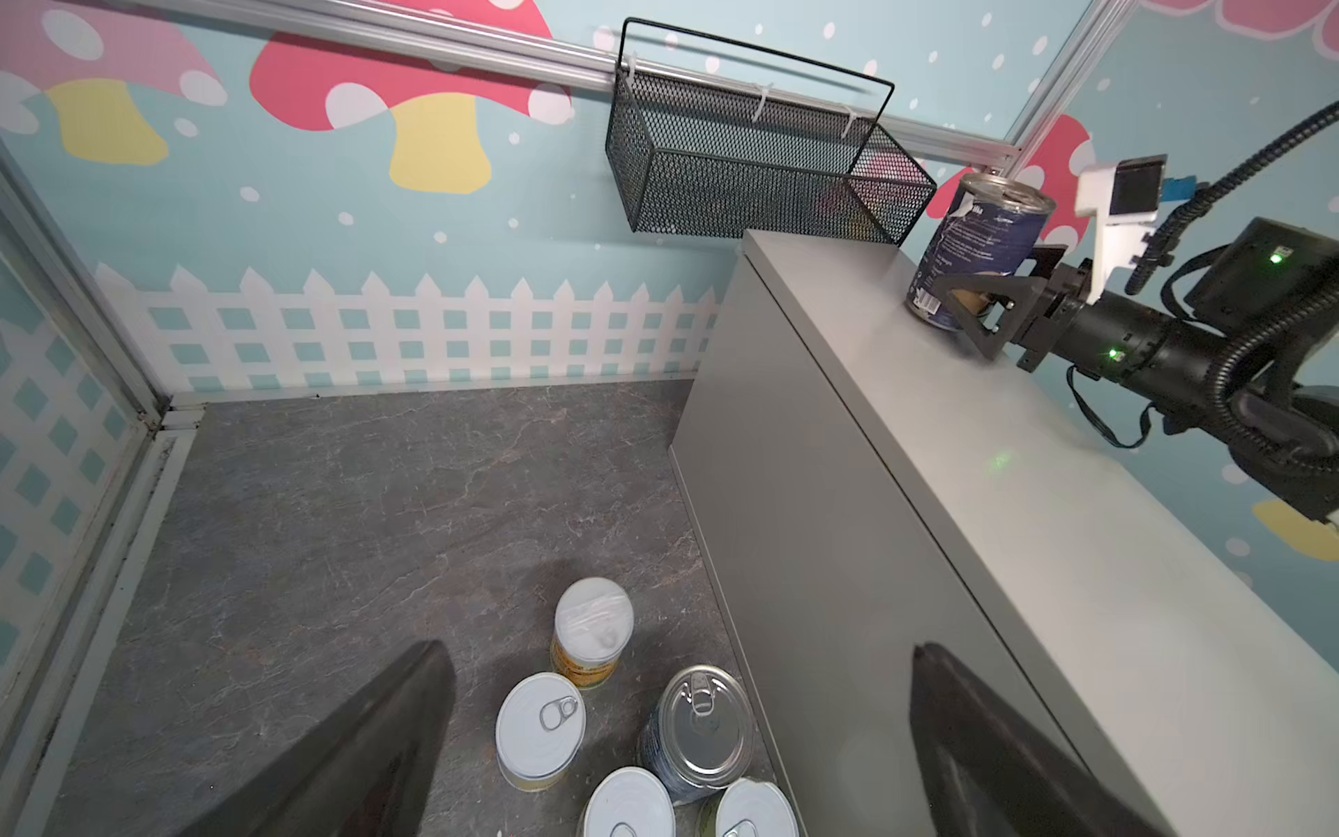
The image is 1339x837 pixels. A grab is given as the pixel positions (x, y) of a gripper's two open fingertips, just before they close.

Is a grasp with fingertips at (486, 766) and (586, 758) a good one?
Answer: Yes

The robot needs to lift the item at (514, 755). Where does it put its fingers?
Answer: [[490, 727], [589, 737]]

